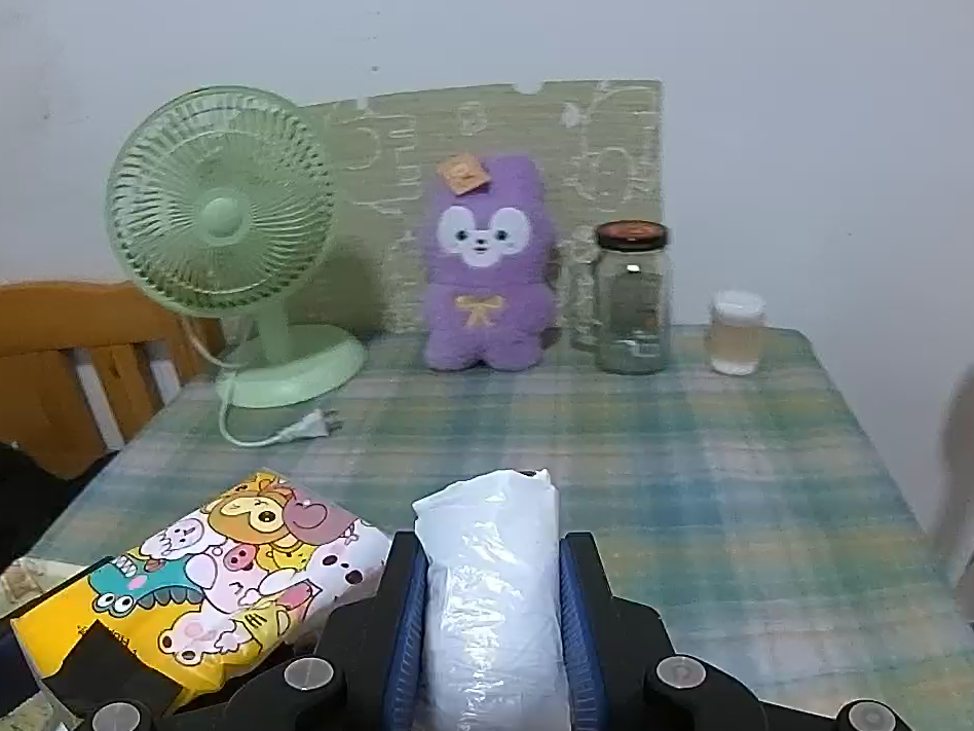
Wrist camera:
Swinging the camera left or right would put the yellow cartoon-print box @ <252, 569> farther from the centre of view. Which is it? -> Right.
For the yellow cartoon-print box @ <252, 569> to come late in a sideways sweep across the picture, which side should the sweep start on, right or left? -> Right.
